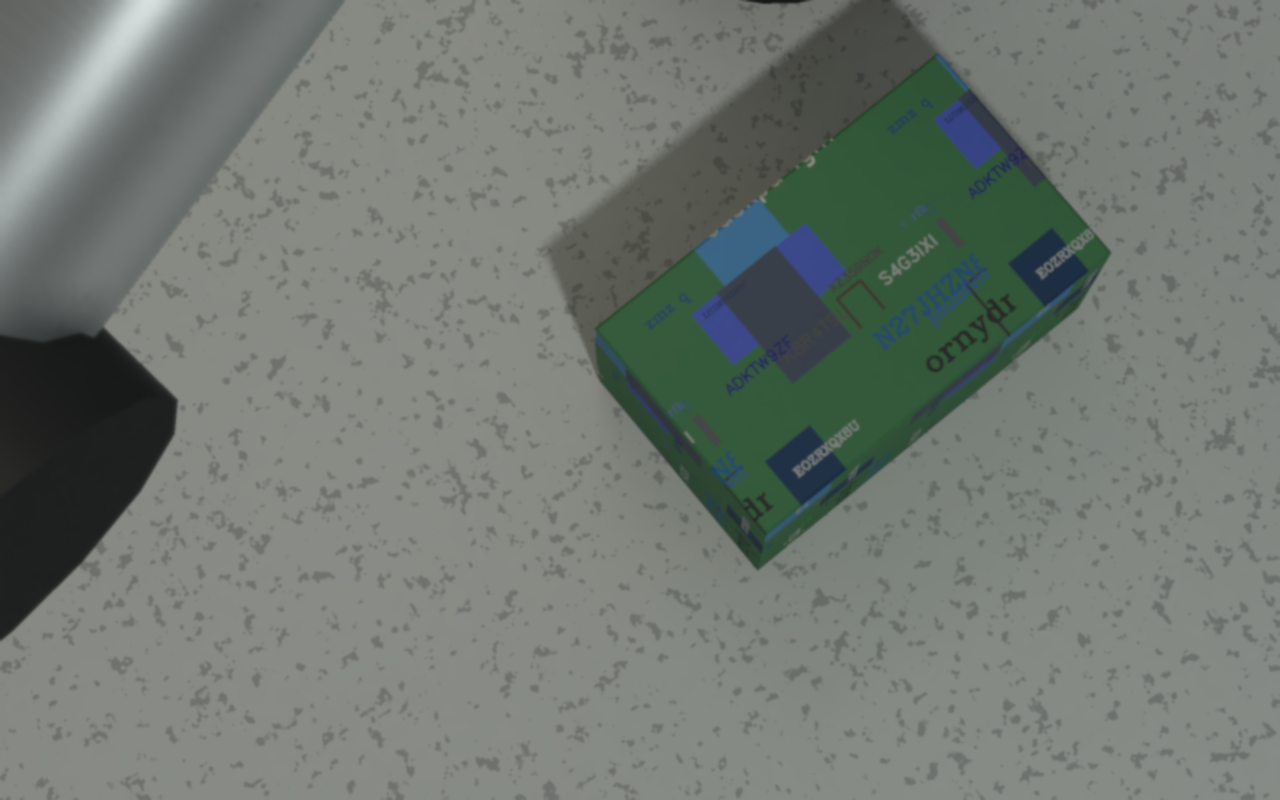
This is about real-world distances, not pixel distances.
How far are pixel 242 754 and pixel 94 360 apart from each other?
0.36 metres

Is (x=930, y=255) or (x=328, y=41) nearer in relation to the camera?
(x=930, y=255)

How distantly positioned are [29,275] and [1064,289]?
0.37m

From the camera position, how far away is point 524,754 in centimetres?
93.4

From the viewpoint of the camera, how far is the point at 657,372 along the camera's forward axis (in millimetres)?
879

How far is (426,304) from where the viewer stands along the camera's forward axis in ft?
3.14

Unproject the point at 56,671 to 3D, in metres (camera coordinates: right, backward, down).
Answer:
(-0.162, -0.939, 0.075)

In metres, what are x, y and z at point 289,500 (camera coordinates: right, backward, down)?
(-0.098, -0.947, 0.028)

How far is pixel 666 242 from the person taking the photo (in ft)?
3.15

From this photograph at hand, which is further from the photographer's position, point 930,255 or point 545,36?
point 545,36

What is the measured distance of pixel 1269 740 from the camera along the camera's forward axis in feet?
3.06

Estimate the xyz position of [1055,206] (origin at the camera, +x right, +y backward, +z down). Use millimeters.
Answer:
(109, -887, -51)

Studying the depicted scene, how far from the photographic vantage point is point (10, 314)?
584 mm

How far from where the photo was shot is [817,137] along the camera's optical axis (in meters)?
0.96

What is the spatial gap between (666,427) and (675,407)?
18 millimetres

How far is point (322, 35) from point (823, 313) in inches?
7.26

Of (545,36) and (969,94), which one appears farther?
(545,36)

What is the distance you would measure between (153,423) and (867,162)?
0.32 meters

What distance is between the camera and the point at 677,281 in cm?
88.4

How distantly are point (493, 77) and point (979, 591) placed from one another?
0.661 feet

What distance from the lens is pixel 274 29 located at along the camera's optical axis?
57.6 cm
